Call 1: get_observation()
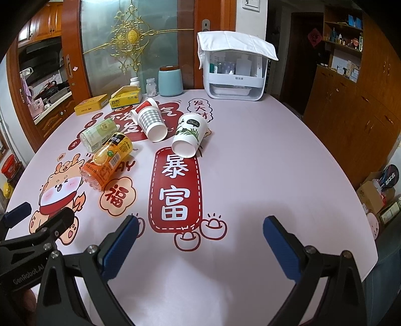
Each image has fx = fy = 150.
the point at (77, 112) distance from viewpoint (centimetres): 55.3
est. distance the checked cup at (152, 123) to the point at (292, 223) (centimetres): 36.7
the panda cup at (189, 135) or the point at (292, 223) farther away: panda cup at (189, 135)
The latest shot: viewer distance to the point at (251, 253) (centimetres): 19.8
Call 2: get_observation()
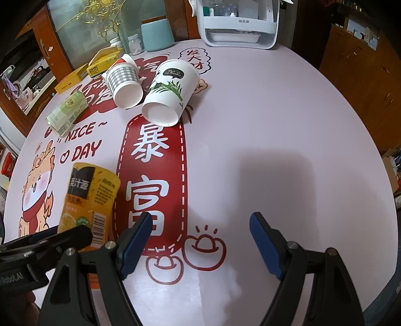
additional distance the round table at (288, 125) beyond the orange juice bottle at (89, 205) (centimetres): 8.6
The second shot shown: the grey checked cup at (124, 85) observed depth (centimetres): 19.5
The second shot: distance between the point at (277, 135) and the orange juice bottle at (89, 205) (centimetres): 24.2
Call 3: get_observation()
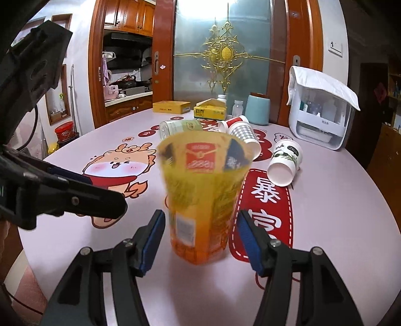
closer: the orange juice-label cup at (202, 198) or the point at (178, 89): orange juice-label cup at (202, 198)
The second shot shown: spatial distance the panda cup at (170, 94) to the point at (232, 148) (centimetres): 10.2
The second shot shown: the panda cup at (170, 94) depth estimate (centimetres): 16.8
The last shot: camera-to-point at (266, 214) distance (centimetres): 21.3
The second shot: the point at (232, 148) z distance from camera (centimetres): 18.6
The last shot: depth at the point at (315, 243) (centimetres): 15.9
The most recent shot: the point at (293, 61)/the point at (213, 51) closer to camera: point at (293, 61)
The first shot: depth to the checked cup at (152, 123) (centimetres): 34.0
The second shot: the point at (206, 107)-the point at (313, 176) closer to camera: point at (313, 176)
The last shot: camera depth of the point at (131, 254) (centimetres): 6.9
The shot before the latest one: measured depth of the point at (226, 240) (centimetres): 13.9
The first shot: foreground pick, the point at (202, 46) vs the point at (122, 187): point at (122, 187)
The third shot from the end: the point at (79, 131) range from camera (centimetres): 44.6
